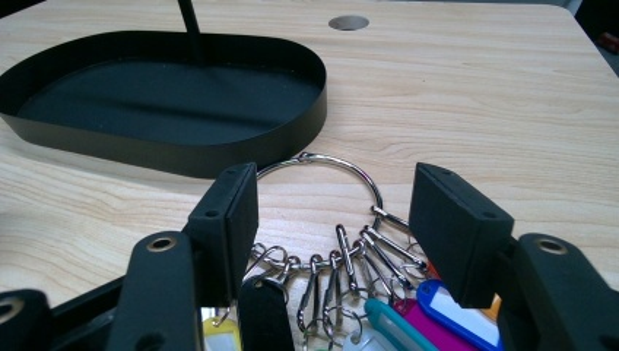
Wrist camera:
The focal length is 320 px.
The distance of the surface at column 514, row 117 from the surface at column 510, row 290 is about 8 in.
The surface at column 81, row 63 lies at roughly 13 in from the camera.
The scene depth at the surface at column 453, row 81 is 11 in.
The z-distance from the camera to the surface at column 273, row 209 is 8 in.
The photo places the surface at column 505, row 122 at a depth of 9 in.
